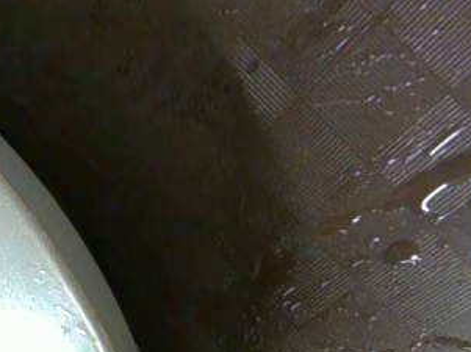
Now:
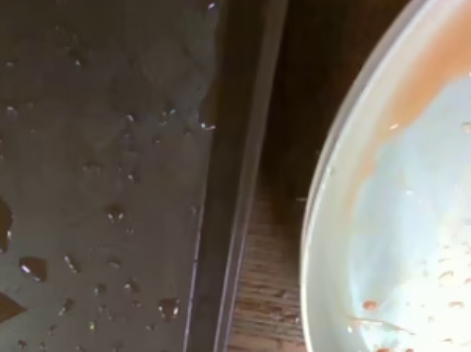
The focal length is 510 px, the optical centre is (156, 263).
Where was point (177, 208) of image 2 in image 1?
out of view
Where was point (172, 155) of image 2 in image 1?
out of view
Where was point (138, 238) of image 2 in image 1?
out of view
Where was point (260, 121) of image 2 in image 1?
out of view
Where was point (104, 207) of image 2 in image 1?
out of view
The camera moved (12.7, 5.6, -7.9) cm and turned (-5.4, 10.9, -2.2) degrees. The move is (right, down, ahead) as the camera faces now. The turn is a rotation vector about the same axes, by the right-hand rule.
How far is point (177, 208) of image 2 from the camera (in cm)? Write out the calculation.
Match in image 1: out of view, so can't triangulate
Depth ~ 15.7 cm
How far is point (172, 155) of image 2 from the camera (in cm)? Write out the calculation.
Match in image 1: out of view, so can't triangulate
Depth ~ 15.0 cm
